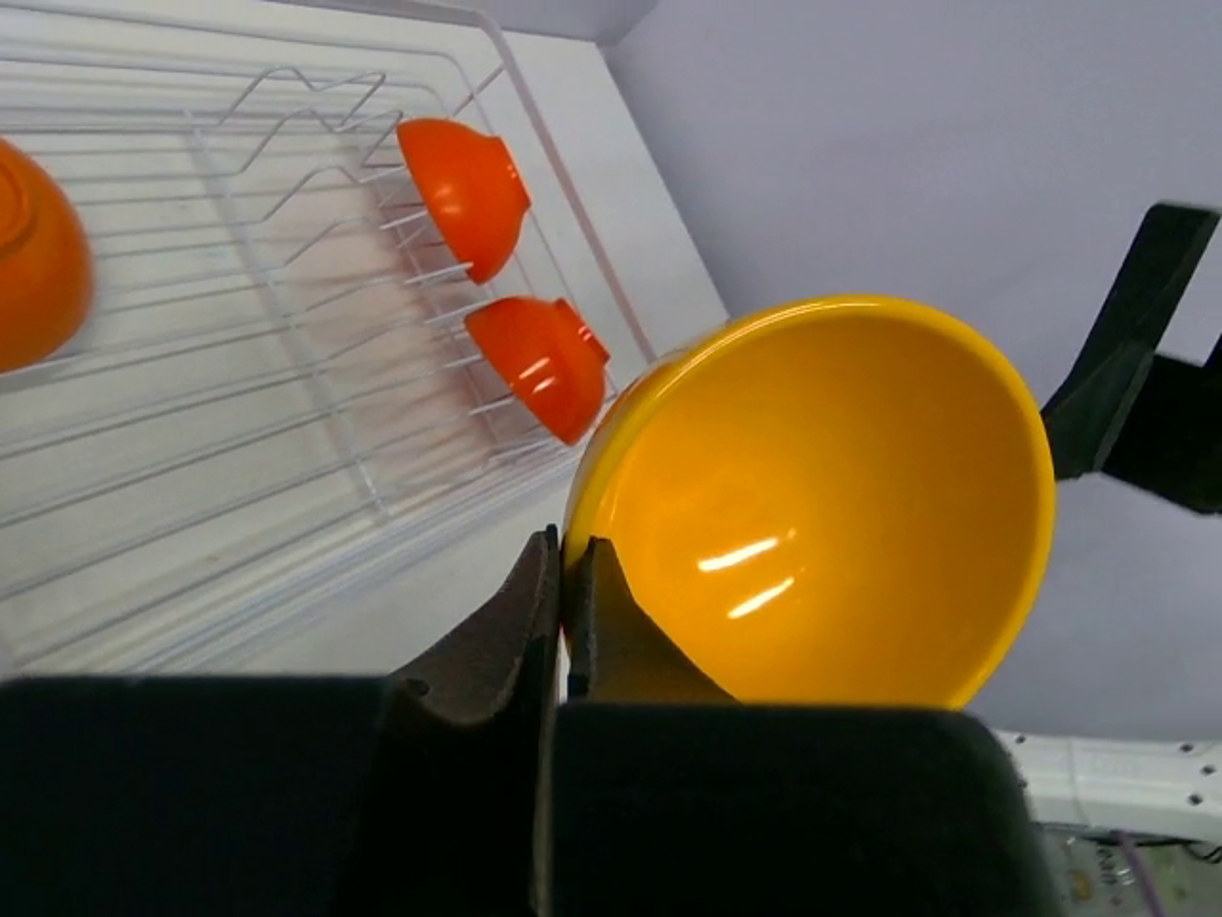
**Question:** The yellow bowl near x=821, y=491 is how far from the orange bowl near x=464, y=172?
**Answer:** ~348mm

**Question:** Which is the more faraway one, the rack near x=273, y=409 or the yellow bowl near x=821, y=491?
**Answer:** The rack is farther.

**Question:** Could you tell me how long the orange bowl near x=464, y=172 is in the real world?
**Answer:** My estimate is 96mm.

